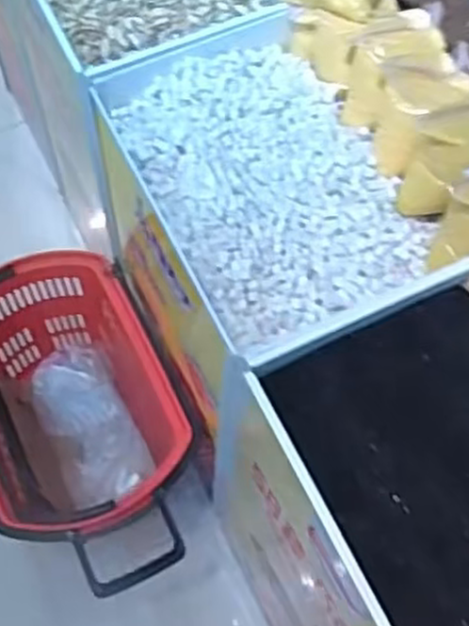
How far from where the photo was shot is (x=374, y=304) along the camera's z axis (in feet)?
2.672

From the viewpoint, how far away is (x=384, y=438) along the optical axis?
2.493 feet

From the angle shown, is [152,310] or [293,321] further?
[152,310]

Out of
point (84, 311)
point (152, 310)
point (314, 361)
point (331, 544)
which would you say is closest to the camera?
point (331, 544)

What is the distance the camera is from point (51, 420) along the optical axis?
59.02 inches

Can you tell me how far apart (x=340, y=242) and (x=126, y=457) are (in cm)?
71.4

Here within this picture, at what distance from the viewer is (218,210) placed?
2.799 feet

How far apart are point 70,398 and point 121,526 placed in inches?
18.30

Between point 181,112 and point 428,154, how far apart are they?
0.980ft

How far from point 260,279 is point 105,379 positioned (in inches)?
27.64

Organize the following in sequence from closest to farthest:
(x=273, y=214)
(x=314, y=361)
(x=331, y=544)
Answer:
(x=331, y=544) < (x=314, y=361) < (x=273, y=214)

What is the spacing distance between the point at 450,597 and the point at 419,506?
0.269 ft

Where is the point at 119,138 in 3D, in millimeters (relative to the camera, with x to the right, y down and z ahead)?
(-142, -215, 904)

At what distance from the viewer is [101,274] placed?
4.194ft

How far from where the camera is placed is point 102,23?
962 mm

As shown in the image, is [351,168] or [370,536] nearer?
[370,536]

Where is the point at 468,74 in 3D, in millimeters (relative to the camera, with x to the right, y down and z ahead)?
(271, -278, 882)

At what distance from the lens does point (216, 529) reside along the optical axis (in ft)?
4.516

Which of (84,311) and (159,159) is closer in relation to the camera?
(159,159)

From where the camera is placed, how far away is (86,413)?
1.455 m

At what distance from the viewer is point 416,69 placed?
876 millimetres

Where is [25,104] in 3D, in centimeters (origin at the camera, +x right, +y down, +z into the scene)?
(-49.2, -49.3, 172.3)

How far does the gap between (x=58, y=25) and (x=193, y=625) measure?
3.452 feet
